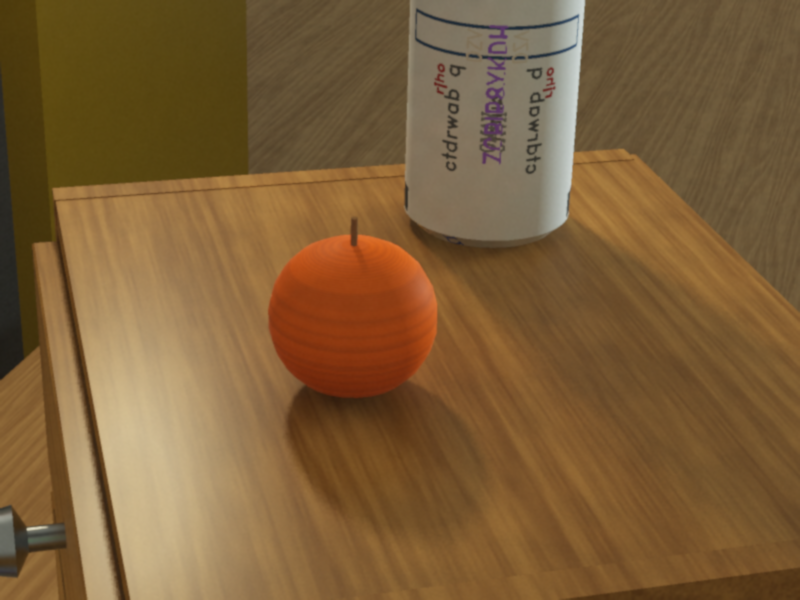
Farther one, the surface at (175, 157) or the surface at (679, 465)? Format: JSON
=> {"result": "surface at (175, 157)"}
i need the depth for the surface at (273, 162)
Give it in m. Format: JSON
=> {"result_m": 3.66}
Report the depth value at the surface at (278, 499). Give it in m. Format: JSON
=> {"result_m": 0.54}
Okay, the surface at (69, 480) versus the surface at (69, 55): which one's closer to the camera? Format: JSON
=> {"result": "surface at (69, 480)"}
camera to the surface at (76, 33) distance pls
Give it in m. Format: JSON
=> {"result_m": 1.77}
